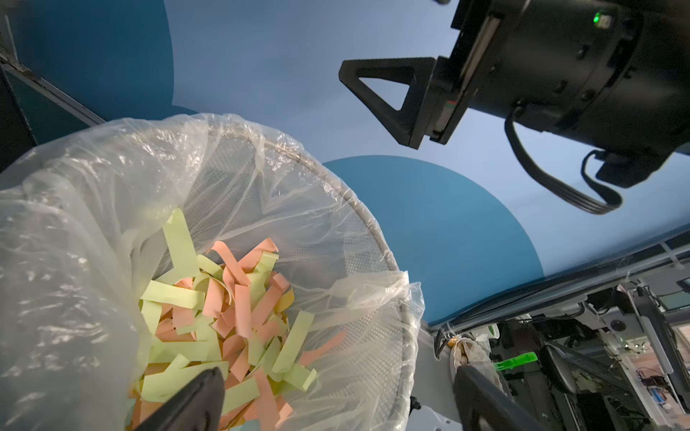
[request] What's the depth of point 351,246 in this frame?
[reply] 10.4 inches
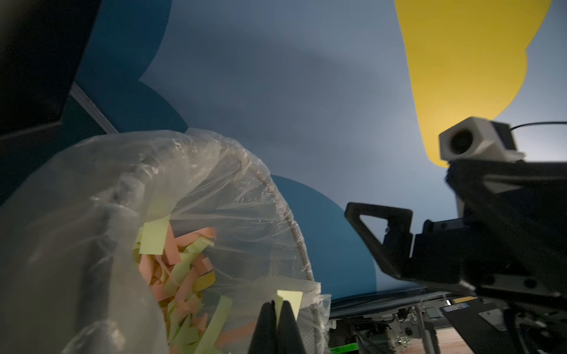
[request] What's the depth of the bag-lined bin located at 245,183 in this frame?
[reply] 9.0 inches
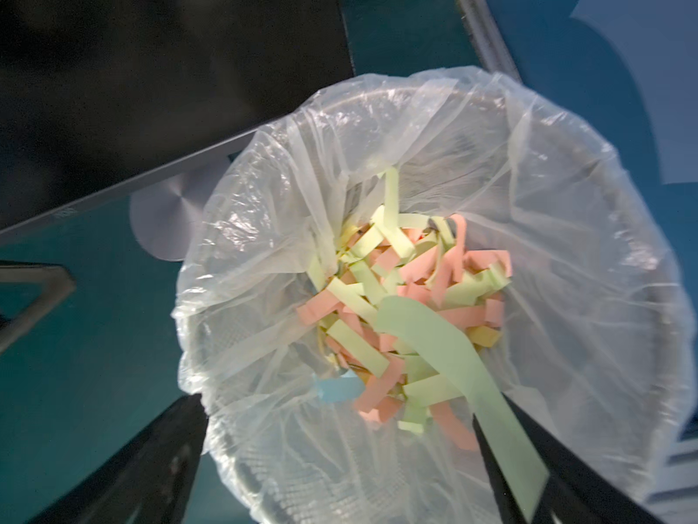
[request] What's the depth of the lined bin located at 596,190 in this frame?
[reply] 5.9 inches
